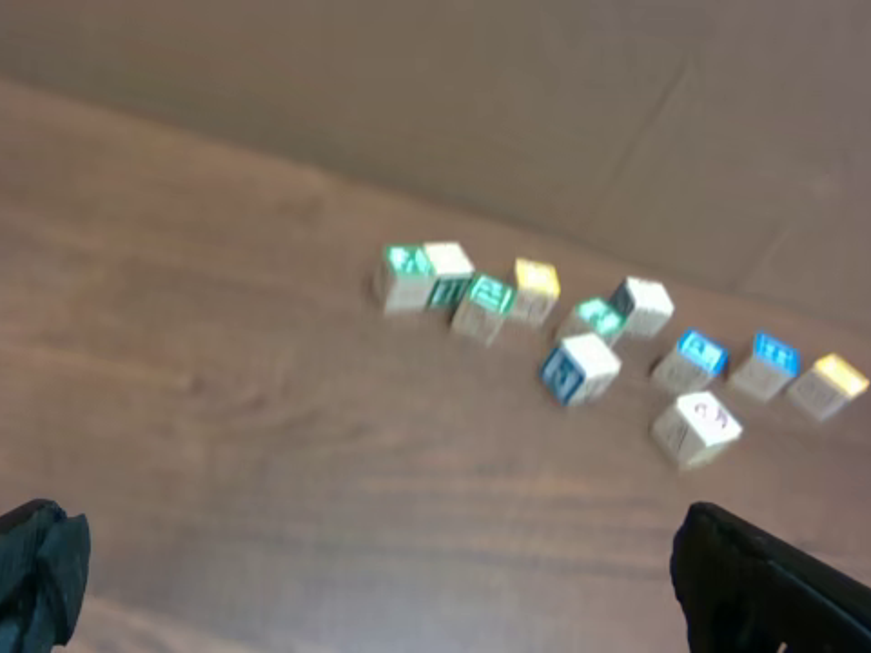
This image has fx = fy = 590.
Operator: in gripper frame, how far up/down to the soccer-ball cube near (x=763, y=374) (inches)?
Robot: Down: 5.4 in.
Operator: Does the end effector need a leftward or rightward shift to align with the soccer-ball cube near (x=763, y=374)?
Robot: Right.
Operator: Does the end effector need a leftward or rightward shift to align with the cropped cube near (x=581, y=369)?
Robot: Right.
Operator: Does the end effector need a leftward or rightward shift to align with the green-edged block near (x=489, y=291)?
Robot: Right.
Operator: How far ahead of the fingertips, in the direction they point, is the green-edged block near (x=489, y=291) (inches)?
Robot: Around 11.4 in.
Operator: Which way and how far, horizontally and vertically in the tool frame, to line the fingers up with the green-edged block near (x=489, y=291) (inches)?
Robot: Right: 3.3 in, then down: 3.0 in.
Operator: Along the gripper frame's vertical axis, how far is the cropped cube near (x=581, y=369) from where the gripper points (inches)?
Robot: Down: 4.2 in.
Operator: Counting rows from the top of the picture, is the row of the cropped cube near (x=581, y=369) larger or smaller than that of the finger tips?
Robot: Smaller.
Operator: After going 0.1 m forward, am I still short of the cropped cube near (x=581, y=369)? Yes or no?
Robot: Yes.
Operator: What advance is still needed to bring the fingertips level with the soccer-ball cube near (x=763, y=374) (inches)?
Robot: Around 11.3 in.
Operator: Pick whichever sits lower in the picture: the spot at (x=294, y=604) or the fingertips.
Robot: The spot at (x=294, y=604).
